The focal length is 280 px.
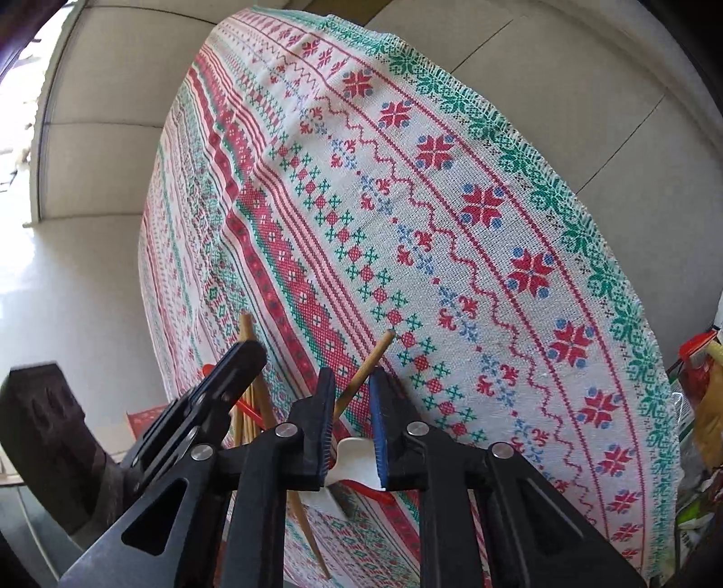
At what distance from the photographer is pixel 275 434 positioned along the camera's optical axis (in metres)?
0.071

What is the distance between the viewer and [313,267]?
14.0 centimetres

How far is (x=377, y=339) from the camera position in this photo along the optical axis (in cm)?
12.2

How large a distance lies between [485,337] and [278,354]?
0.411 feet

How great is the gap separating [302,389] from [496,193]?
0.472 ft

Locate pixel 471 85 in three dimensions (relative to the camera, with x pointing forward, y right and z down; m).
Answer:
(0.079, 0.048, -0.090)

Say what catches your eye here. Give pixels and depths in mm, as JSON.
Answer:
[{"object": "white spoon", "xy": [355, 466], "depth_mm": 132}, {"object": "thin chopstick", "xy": [366, 373], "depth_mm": 118}]

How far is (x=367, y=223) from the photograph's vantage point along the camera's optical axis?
11.7 centimetres

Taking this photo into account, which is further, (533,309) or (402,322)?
(402,322)

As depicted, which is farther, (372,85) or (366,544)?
(366,544)

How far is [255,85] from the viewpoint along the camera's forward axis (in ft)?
0.529

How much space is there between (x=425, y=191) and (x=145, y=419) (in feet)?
1.118

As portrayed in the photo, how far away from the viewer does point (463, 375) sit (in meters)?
0.099

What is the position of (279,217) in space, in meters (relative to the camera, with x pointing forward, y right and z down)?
(0.149, -0.042, -0.051)

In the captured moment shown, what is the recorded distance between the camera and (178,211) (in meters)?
0.288

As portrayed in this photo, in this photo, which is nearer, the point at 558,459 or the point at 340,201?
the point at 558,459

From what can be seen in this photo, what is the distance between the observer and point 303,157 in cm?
13.3

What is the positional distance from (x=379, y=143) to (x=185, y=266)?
273 mm
